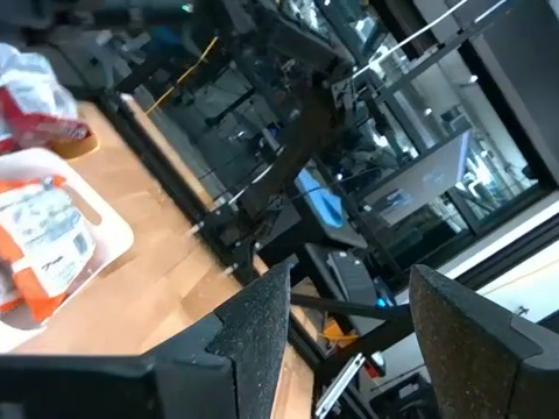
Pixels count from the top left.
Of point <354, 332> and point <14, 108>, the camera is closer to point <14, 108>.
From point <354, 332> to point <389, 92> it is 102.5 in.
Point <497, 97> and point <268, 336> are 136.6 in apart.
